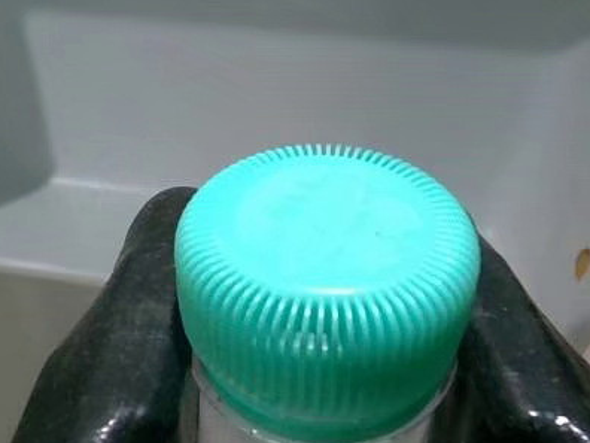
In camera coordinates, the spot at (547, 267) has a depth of 0.277 m.
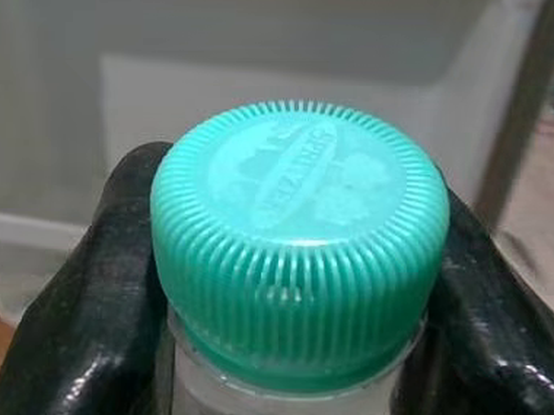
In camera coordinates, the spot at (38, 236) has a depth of 0.446 m.
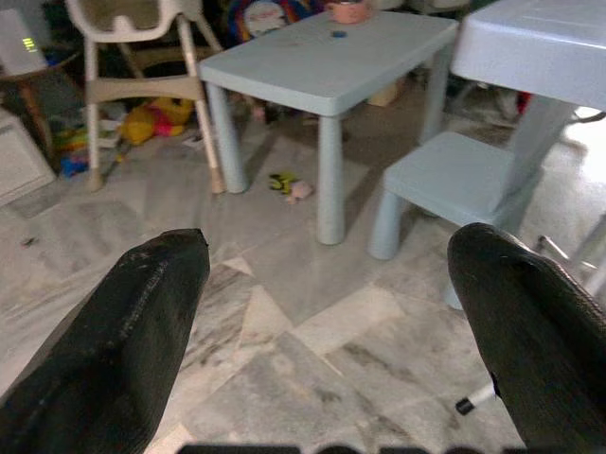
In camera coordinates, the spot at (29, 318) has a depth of 1.056 m.
